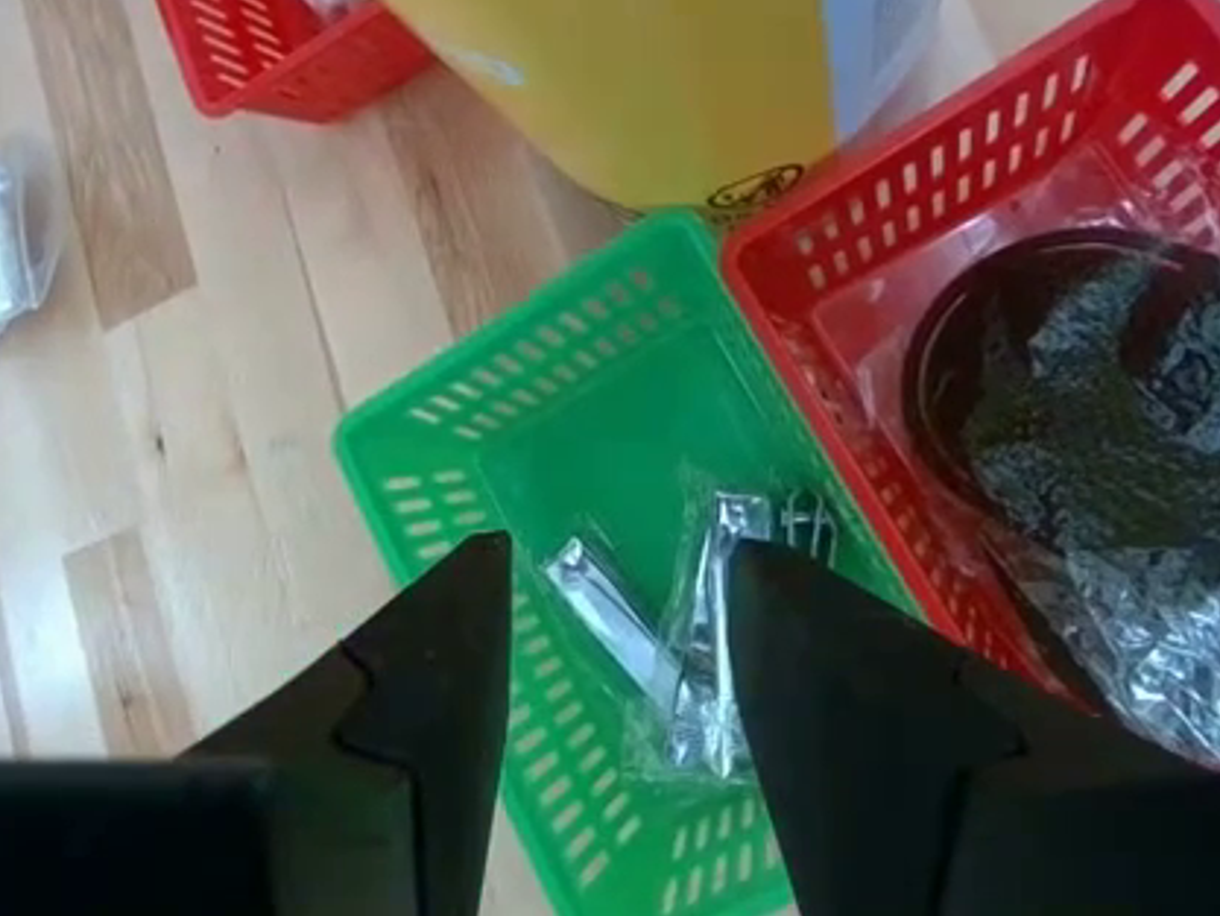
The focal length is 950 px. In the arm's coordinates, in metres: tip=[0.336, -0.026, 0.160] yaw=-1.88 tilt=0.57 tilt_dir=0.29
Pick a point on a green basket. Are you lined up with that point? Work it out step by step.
Green basket: at (610, 390)
Spot straight below the gripper: (770, 528)
Offset right in the picture ≈ -0.045 m
Offset up in the picture ≈ 0.040 m
Picture right, in the arm's axes = (cos(yaw), sin(yaw)) = (cos(-1.88), sin(-1.88)) = (-0.304, -0.953)
Picture up, in the arm's axes = (-sin(yaw), cos(yaw)) = (0.953, -0.304)
Move = offset right · picture right + offset up · picture up = -0.045 · (-0.304, -0.953) + 0.040 · (0.953, -0.304) = (0.052, 0.031) m
New position = tip + move = (0.336, -0.026) + (0.052, 0.031) = (0.388, 0.005) m
Length of the move = √(0.052² + 0.031²) = 0.061 m
Lined up (within 0.02 m)? 0.061 ≥ 0.02, so no
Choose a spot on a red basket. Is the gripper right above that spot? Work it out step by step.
Red basket: at (247, 45)
Spot straight below the gripper: (770, 528)
Offset right in the picture ≈ -0.158 m
Offset up in the picture ≈ 0.152 m
Picture right, in the arm's axes = (cos(yaw), sin(yaw)) = (cos(-1.88), sin(-1.88)) = (-0.304, -0.953)
Picture up, in the arm's axes = (-sin(yaw), cos(yaw)) = (0.953, -0.304)
Move = offset right · picture right + offset up · picture up = -0.158 · (-0.304, -0.953) + 0.152 · (0.953, -0.304) = (0.193, 0.104) m
New position = tip + move = (0.336, -0.026) + (0.193, 0.104) = (0.529, 0.078) m
Length of the move = √(0.193² + 0.104²) = 0.219 m
Lined up (within 0.02 m)? 0.219 ≥ 0.02, so no
